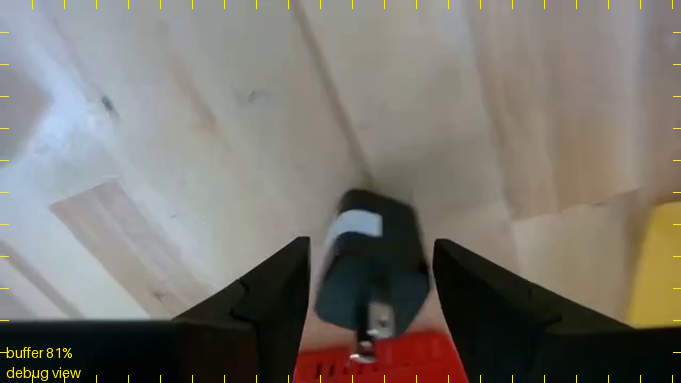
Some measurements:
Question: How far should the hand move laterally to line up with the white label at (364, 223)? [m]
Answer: left 0.003 m

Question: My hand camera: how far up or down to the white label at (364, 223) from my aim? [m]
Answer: up 0.009 m

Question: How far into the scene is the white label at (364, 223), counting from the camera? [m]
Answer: 0.109 m

